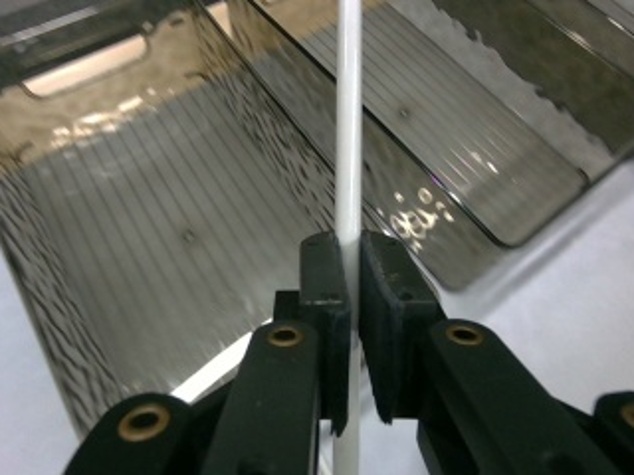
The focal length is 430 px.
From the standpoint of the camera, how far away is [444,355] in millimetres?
66

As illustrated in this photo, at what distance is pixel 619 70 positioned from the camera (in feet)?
0.870

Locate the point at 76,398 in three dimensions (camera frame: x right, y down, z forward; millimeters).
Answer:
(-98, 66, 172)

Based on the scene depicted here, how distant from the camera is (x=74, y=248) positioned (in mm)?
271

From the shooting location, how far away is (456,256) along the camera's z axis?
0.796ft

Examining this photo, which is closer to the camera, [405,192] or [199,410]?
[199,410]

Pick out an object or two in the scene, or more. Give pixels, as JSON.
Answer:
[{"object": "white chopstick", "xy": [349, 119]}]

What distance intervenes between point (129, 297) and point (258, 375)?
0.224m

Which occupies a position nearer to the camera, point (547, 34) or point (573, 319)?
point (573, 319)

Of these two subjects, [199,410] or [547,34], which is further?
[547,34]

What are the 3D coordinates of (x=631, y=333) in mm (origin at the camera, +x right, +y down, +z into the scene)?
(199, 61, 272)

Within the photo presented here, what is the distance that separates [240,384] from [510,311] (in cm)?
25.3

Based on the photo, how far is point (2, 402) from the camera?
23.3 cm

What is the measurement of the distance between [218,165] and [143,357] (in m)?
0.137

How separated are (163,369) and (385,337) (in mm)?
201

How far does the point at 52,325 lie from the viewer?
0.193m

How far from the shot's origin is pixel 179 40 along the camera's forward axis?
30.9cm

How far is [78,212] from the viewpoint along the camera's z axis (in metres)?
0.281
